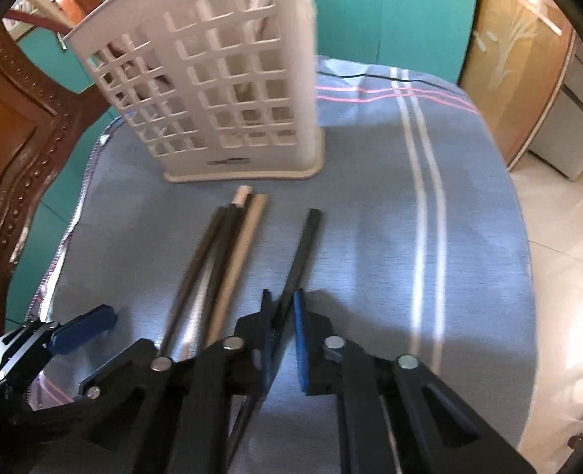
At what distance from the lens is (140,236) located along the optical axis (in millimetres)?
153

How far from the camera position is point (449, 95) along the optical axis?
18.0 cm

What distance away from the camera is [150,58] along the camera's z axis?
8.1 centimetres

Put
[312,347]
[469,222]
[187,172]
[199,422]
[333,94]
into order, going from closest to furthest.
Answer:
[199,422]
[312,347]
[469,222]
[187,172]
[333,94]

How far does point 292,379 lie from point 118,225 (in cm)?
17.2

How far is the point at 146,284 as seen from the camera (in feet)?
0.447

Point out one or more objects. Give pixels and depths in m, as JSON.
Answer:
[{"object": "beige lattice utensil holder", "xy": [218, 92], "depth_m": 0.107}, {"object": "single black chopstick", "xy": [308, 236], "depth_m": 0.136}, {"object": "blue striped cloth", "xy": [366, 236], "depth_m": 0.135}]

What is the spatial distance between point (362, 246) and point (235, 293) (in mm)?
77

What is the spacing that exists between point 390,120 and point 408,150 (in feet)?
0.122

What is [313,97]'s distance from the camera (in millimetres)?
116

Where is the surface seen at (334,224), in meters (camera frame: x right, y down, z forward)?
(0.026, -0.007, 0.142)

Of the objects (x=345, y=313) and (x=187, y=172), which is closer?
(x=345, y=313)

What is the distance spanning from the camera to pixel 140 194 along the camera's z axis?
0.560 feet

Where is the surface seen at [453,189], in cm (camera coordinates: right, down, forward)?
(11.3, -3.3, 13.7)

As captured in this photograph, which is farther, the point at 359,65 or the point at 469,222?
the point at 359,65

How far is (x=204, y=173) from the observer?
16.7cm

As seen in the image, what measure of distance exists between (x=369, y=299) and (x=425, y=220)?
62 millimetres

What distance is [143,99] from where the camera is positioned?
0.347 feet
